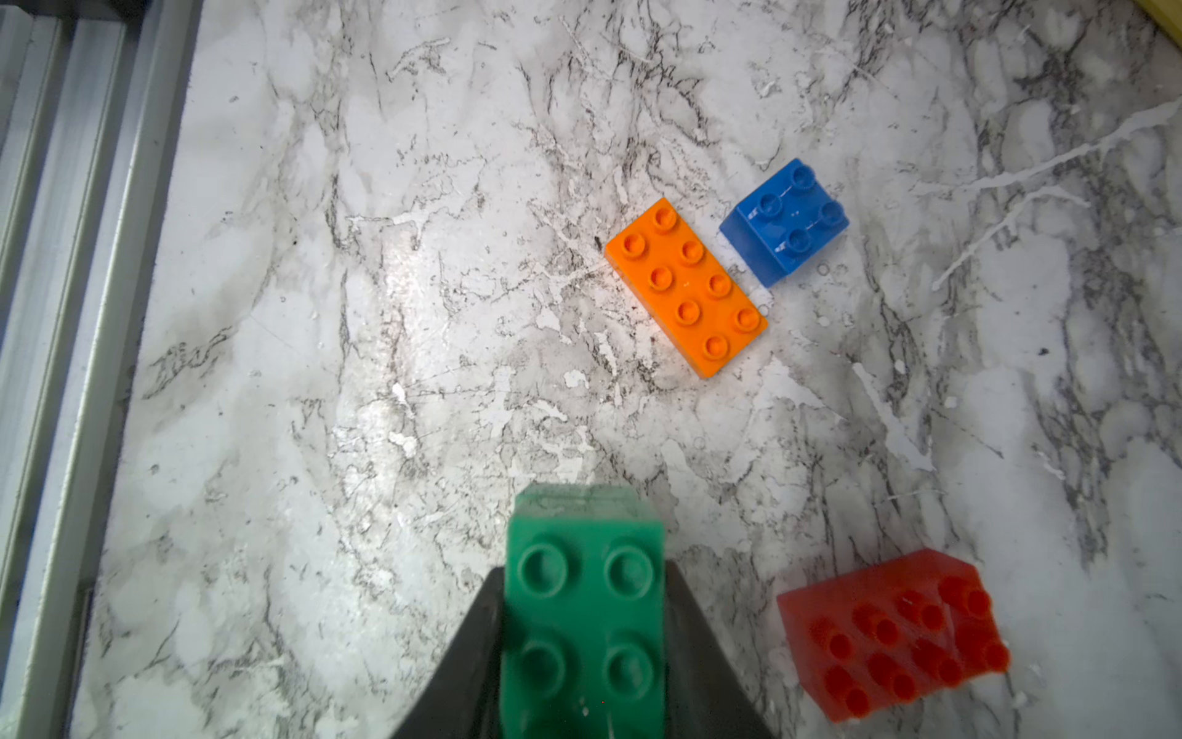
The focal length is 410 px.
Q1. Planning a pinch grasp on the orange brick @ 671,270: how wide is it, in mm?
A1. around 33mm

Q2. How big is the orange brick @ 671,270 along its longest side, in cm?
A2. around 6.3cm

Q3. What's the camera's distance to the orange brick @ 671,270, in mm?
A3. around 164mm

